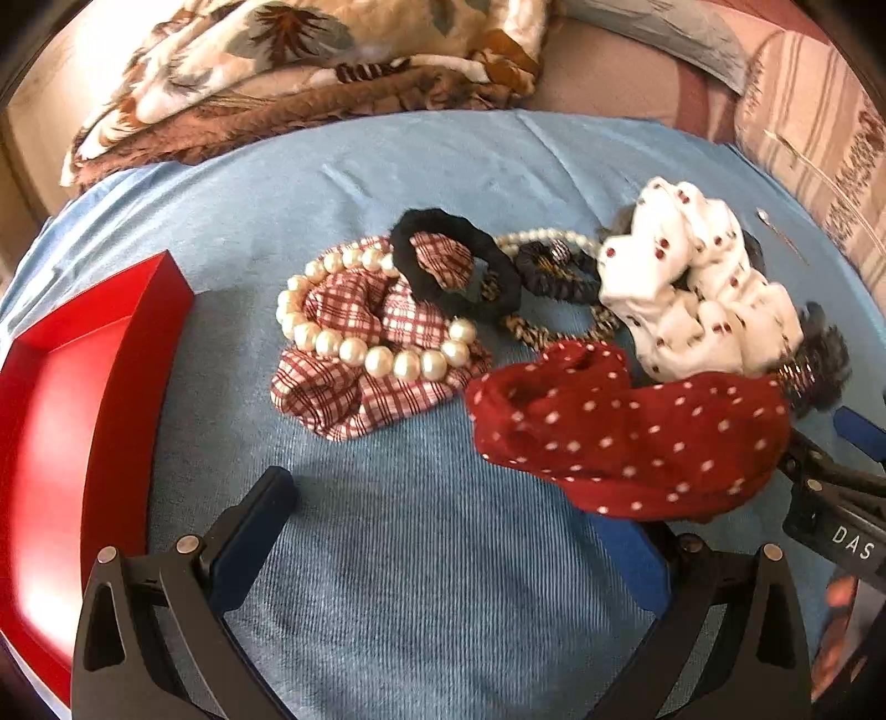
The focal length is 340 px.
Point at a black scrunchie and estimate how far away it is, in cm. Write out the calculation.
Location: (435, 221)
Edge pixels: (390, 233), (520, 300)
Size in the image = √((520 − 390)² + (300 − 233)²) = 146 px
Real size ≈ 5.4 cm
Depth = focal length × real size / size in the image = 340 × 5.4 / 146 = 12.6 cm
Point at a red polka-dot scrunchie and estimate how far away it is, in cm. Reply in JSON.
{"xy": [684, 448], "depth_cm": 5.6}
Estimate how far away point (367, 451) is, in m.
0.111
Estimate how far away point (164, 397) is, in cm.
12.1
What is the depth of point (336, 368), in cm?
10.2
